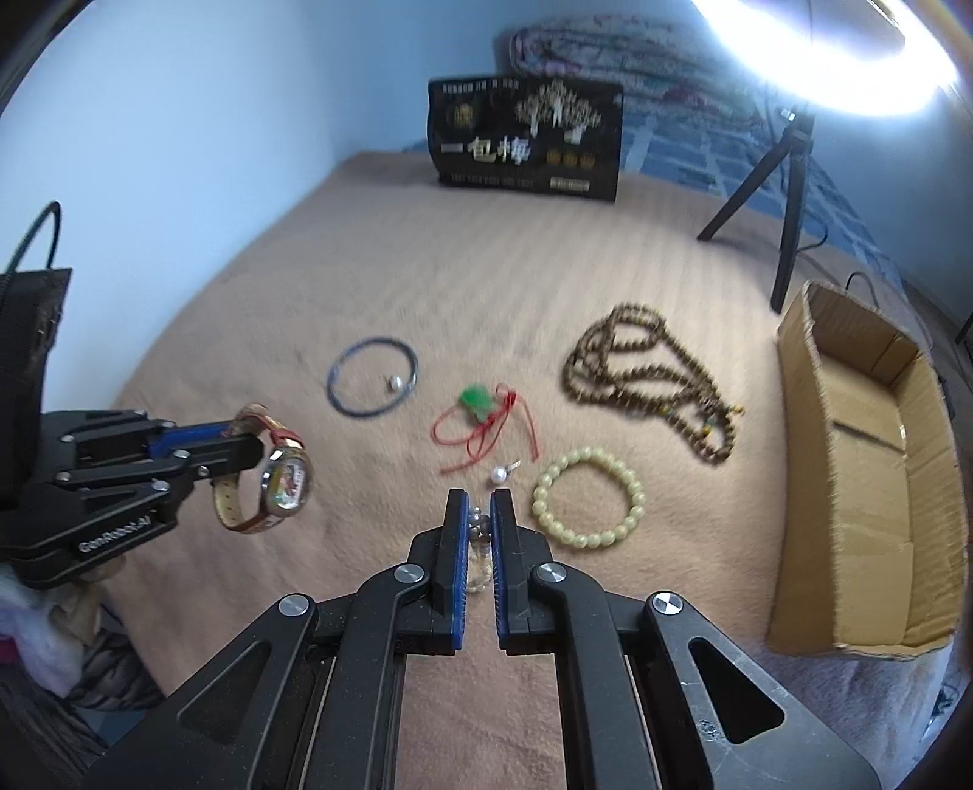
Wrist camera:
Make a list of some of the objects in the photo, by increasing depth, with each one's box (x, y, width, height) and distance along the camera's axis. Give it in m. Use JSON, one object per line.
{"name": "pale green bead bracelet", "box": [532, 447, 113, 102], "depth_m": 0.207}
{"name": "brown bead necklace", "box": [563, 303, 180, 161], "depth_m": 0.220}
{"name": "black package", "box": [428, 77, 195, 124], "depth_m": 0.341}

